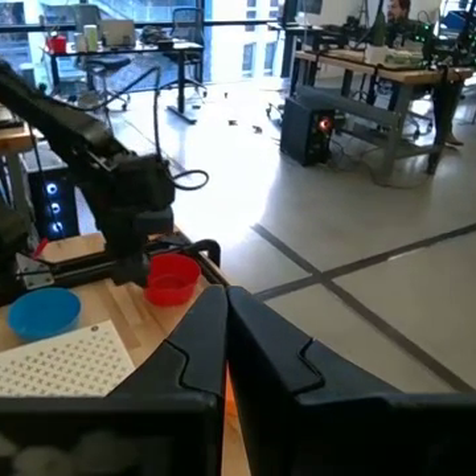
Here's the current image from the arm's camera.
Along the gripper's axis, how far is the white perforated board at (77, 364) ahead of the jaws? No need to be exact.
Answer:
The white perforated board at (77, 364) is 12 inches ahead.
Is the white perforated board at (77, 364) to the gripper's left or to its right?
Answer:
Left!
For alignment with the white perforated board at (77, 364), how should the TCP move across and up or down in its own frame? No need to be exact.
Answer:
The in-plane displacement from the gripper axis to the white perforated board at (77, 364) amounts to 6 inches to the left and 10 inches down.
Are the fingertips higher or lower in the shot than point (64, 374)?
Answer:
The fingertips are higher in the shot.
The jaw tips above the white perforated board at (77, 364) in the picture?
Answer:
Yes.
